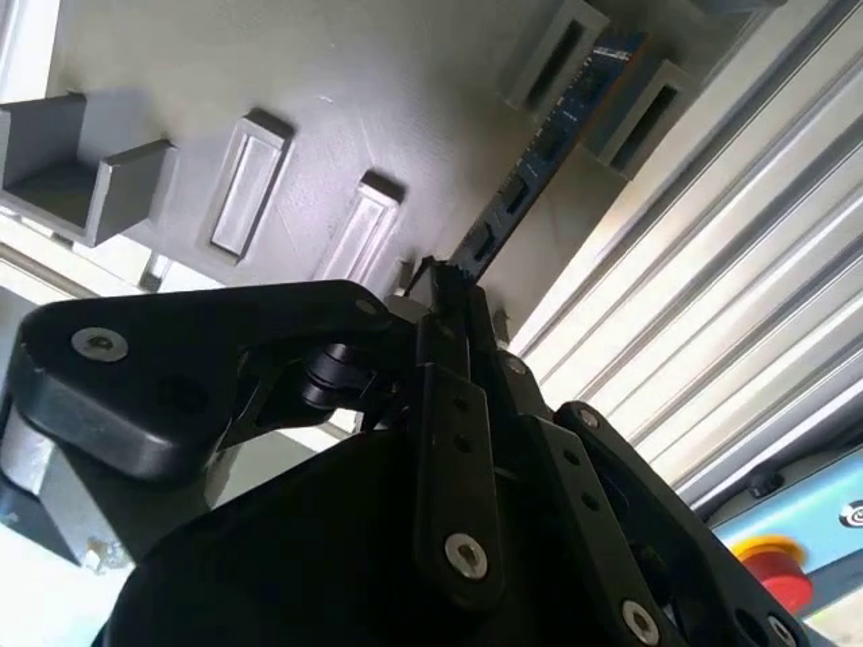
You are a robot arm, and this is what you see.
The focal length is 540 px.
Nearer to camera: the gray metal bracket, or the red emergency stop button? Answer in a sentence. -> Of the red emergency stop button and the gray metal bracket, the one nearer the lens is the gray metal bracket.
